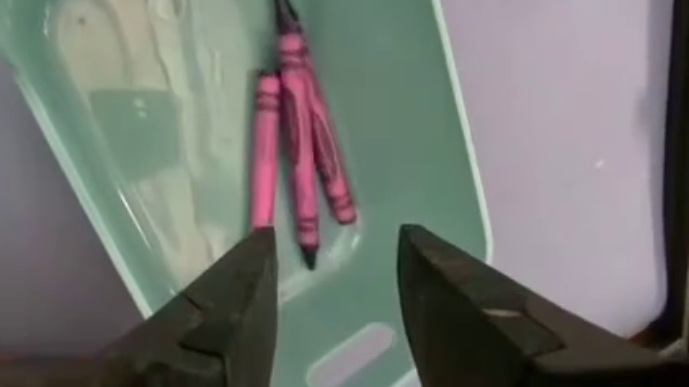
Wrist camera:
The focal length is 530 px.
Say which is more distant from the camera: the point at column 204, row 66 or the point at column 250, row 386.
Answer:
the point at column 204, row 66
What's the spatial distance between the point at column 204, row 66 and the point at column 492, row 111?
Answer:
about 0.141 m
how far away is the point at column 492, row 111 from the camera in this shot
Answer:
about 0.253 m
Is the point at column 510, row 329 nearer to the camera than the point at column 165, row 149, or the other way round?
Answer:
the point at column 510, row 329
